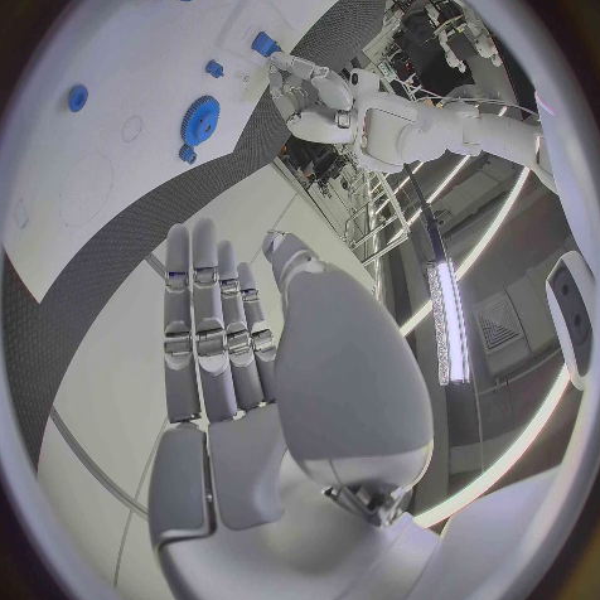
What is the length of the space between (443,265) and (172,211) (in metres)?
0.841

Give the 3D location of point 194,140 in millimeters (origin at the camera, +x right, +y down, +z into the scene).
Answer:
(-121, -150, 143)

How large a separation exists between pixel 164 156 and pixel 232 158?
204mm

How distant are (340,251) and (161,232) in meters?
1.060

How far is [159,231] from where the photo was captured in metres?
0.232

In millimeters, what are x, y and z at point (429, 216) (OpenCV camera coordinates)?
(553, -287, 577)

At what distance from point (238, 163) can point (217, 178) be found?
0.077m

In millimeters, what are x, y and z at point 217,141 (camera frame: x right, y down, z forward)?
(-131, -204, 209)

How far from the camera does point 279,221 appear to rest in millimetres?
1210

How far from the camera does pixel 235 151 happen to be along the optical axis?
294mm

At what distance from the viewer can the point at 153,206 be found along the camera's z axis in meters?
0.175

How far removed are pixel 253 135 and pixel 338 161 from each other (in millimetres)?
1621

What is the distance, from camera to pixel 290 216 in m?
1.190

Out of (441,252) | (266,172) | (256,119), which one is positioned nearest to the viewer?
(256,119)

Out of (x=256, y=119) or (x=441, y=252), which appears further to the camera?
(x=441, y=252)

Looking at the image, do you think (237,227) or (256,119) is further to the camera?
(237,227)

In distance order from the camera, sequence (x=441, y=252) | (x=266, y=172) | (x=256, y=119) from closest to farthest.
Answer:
(x=256, y=119)
(x=441, y=252)
(x=266, y=172)

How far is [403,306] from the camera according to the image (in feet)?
6.993

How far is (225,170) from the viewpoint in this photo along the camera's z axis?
318 millimetres

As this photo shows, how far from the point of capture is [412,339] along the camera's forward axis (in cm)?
205.1

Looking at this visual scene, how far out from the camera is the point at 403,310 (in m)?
2.116

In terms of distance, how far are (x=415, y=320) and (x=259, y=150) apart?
5.532ft
